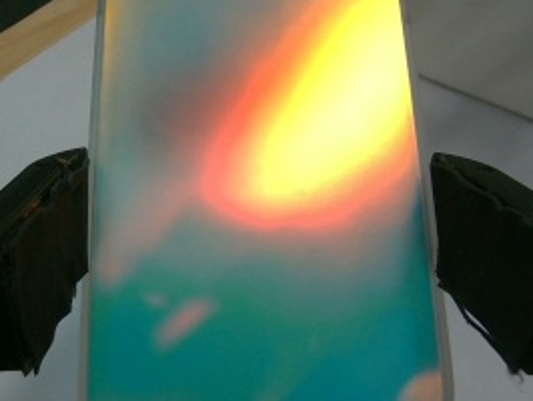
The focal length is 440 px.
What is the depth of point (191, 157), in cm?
9.0
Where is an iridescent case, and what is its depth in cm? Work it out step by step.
Position in the image: (261, 295)
Endpoints: (95, 162), (417, 162)
Span in pixels = 417 - 95 = 322 px
Physical span ~ 6.6 cm
Distance from the camera = focal length * physical span / span in pixels = 440 * 6.6 / 322 = 9.0 cm
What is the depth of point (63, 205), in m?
0.079
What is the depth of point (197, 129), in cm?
9.1
